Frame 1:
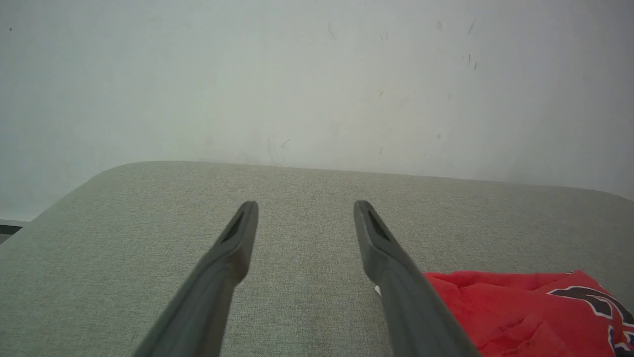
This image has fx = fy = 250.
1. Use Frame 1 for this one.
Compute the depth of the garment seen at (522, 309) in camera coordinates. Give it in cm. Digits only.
19.0
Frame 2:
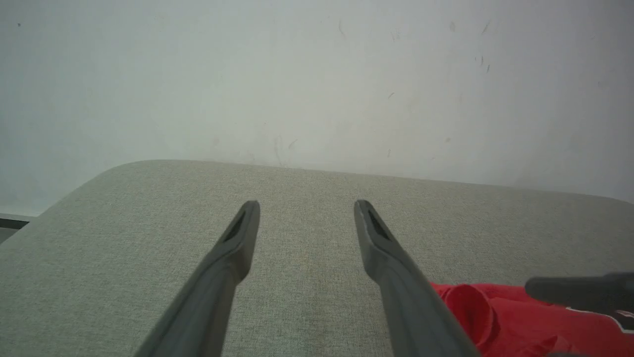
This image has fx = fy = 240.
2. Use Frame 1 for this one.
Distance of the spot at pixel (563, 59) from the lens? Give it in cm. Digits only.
48.4
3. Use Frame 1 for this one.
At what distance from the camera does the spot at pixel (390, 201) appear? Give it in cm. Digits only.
36.1
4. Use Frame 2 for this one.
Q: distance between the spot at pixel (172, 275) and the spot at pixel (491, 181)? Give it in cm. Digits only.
68.9
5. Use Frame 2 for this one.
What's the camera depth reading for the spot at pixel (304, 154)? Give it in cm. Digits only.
58.8
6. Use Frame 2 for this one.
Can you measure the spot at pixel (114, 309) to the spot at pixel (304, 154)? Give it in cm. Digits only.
44.5
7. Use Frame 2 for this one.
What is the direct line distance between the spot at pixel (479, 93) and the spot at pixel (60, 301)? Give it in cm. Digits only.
69.2
